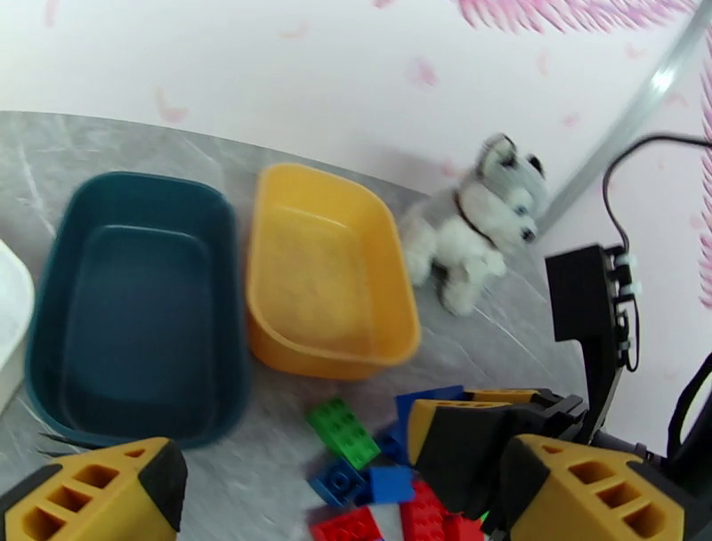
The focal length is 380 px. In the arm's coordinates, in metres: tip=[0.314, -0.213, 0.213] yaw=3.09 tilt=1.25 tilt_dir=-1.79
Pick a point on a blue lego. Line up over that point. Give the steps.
Blue lego: at (337, 483)
Spot straight below the gripper: (223, 509)
Offset right in the image ≈ 0.088 m
Offset up in the image ≈ 0.034 m
Image right, in the arm's axes = (cos(yaw), sin(yaw)) = (cos(3.09), sin(3.09)) = (-0.999, 0.052)
Image up, in the arm's axes = (-sin(yaw), cos(yaw)) = (-0.052, -0.999)
Move = offset right × image right + offset up × image up = 0.088 × (-0.999, 0.052) + 0.034 × (-0.052, -0.999) = (-0.090, -0.029) m
New position = tip + move = (0.314, -0.213) + (-0.090, -0.029) = (0.224, -0.242) m
Distance to move = √((-0.090)² + (-0.029)²) = 0.095 m
Lined up to begin with (within 0.02 m)? 0.095 ≥ 0.02, so no
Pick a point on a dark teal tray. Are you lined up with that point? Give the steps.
Dark teal tray: at (137, 344)
Spot straight below the gripper: (223, 509)
Offset right in the image ≈ -0.093 m
Offset up in the image ≈ 0.118 m
Image right, in the arm's axes = (cos(yaw), sin(yaw)) = (cos(3.09), sin(3.09)) = (-0.999, 0.052)
Image up, in the arm's axes = (-sin(yaw), cos(yaw)) = (-0.052, -0.999)
Move = offset right × image right + offset up × image up = -0.093 × (-0.999, 0.052) + 0.118 × (-0.052, -0.999) = (0.087, -0.123) m
New position = tip + move = (0.314, -0.213) + (0.087, -0.123) = (0.401, -0.336) m
Distance to move = √(0.087² + (-0.123)²) = 0.151 m
Lined up (within 0.02 m)? 0.151 ≥ 0.02, so no
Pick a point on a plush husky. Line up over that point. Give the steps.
Plush husky: at (463, 230)
Spot straight below the gripper: (223, 509)
Offset right in the image ≈ 0.206 m
Offset up in the image ≈ 0.307 m
Image right, in the arm's axes = (cos(yaw), sin(yaw)) = (cos(3.09), sin(3.09)) = (-0.999, 0.052)
Image up, in the arm's axes = (-sin(yaw), cos(yaw)) = (-0.052, -0.999)
Move = offset right × image right + offset up × image up = 0.206 × (-0.999, 0.052) + 0.307 × (-0.052, -0.999) = (-0.222, -0.296) m
New position = tip + move = (0.314, -0.213) + (-0.222, -0.296) = (0.092, -0.509) m
Distance to move = √((-0.222)² + (-0.296)²) = 0.370 m
Lined up to begin with (within 0.02 m)? 0.370 ≥ 0.02, so no
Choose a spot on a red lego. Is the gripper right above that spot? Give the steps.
Red lego: at (354, 527)
Spot straight below the gripper: (223, 509)
Offset right in the image ≈ 0.099 m
Offset up in the image ≈ -0.005 m
Image right, in the arm's axes = (cos(yaw), sin(yaw)) = (cos(3.09), sin(3.09)) = (-0.999, 0.052)
Image up, in the arm's axes = (-sin(yaw), cos(yaw)) = (-0.052, -0.999)
Move = offset right × image right + offset up × image up = 0.099 × (-0.999, 0.052) + (-0.005) × (-0.052, -0.999) = (-0.099, 0.010) m
New position = tip + move = (0.314, -0.213) + (-0.099, 0.010) = (0.215, -0.203) m
Distance to move = √((-0.099)² + 0.010²) = 0.100 m
Lined up (within 0.02 m)? 0.100 ≥ 0.02, so no
